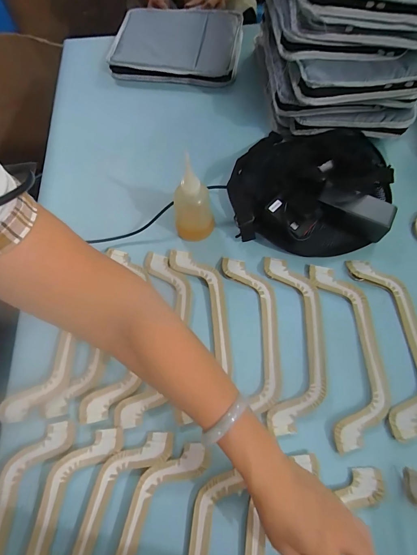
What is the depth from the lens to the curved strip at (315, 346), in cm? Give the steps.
Opposite edges: (281, 260), (284, 436)
Actual size across the line of sight ≈ 26.5 cm
Apparent size = √((284 - 281)² + (436 - 260)²) = 176 px
Focal length ≈ 310 px
Distance = focal length · actual size / apparent size = 310 · 26.5 / 176 = 46.7 cm
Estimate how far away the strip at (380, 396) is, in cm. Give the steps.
Opposite edges: (329, 268), (356, 449)
Actual size across the line of sight ≈ 27.4 cm
Apparent size = √((356 - 329)² + (449 - 268)²) = 183 px
Distance = focal length · actual size / apparent size = 310 · 27.4 / 183 = 46.4 cm
